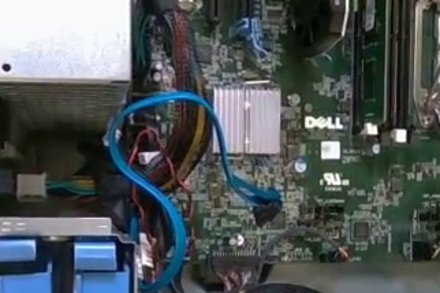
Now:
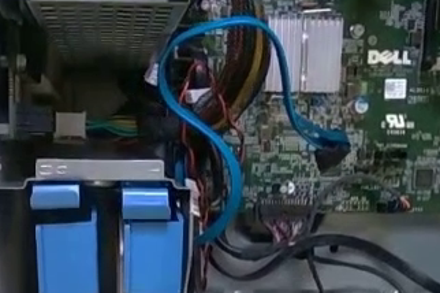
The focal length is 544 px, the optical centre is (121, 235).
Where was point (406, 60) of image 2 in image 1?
[338, 125]
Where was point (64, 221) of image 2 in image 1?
[23, 272]
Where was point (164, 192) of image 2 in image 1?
[112, 246]
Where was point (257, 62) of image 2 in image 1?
[200, 129]
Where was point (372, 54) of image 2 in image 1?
[308, 119]
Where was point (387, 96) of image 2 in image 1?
[323, 157]
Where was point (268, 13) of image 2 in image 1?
[214, 83]
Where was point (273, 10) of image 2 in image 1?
[219, 81]
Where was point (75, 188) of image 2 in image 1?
[32, 242]
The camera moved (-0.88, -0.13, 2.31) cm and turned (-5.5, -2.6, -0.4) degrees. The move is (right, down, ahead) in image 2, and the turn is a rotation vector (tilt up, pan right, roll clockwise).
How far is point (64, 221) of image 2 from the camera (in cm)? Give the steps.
Match in image 1: (23, 272)
Lens distortion: small
With the camera's turn undone = (23, 272) rotated by (5.5, 2.6, 0.4) degrees = (48, 219)
Shift in x = 48 - 64 = -16 px
Pixels from centre = 48 - 121 = -73 px
Depth = (focal length × move right - pixels from centre × move ahead) / shift = (544 × (-0.88) - (-73) × 2.31) / (-16) = (-478.72 - (-168.63)) / (-16) = -310.09 / (-16) = 19.4 cm
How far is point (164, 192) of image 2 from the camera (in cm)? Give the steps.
Match in image 1: (112, 246)
Lens distortion: small
With the camera's turn undone = (112, 246) rotated by (5.5, 2.6, 0.4) degrees = (137, 194)
Shift in x = 137 - 164 = -27 px
Pixels from centre = 137 - 121 = 16 px
Depth = (focal length × move right - pixels from centre × move ahead) / shift = (544 × (-0.88) - 16 × 2.31) / (-27) = (-478.72 - 36.96) / (-27) = -515.68 / (-27) = 19.1 cm
